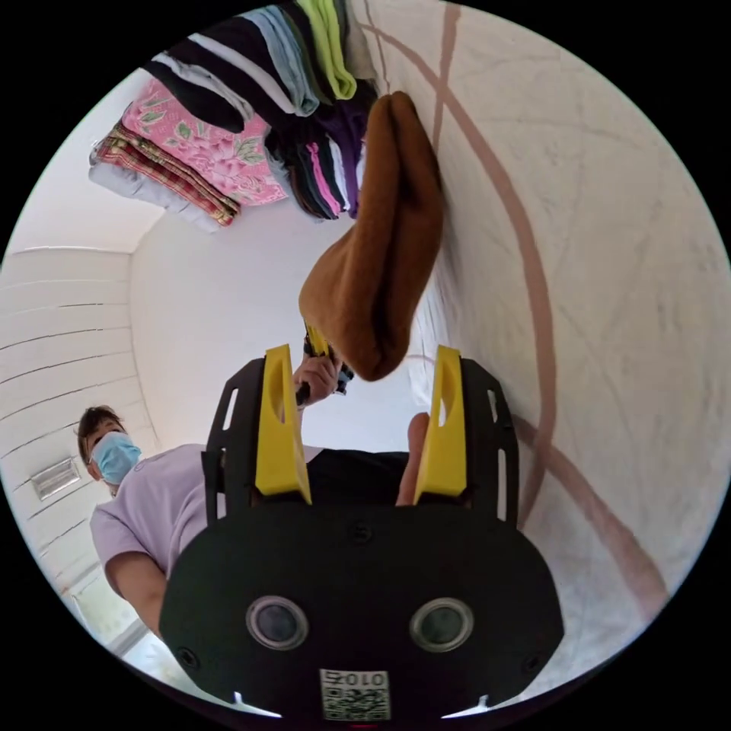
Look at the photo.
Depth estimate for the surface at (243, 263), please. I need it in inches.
39.0in

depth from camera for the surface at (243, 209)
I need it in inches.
37.0in

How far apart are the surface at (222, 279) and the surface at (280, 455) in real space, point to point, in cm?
134.9cm

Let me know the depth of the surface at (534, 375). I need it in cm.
7.6cm

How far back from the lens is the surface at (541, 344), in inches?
2.7in

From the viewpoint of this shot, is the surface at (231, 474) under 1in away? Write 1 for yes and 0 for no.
0

